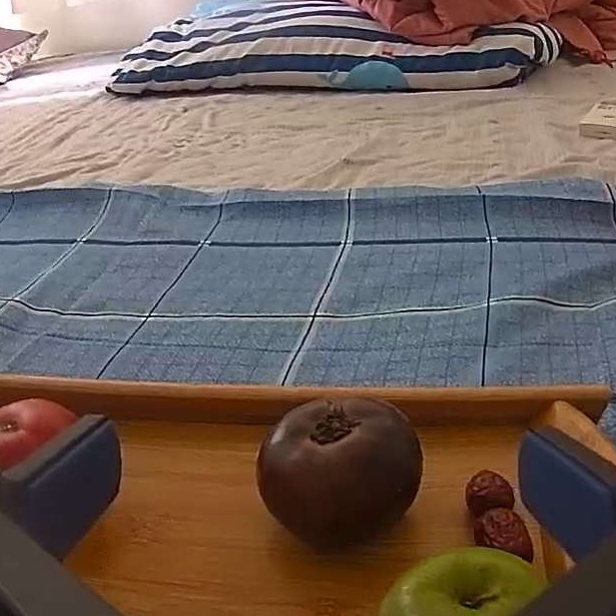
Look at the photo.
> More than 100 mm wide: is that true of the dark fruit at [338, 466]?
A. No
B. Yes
A
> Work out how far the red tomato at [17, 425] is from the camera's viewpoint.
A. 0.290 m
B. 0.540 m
A
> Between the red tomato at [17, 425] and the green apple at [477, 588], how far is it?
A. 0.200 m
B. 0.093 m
A
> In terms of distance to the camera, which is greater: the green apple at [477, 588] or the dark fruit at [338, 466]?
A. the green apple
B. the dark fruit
B
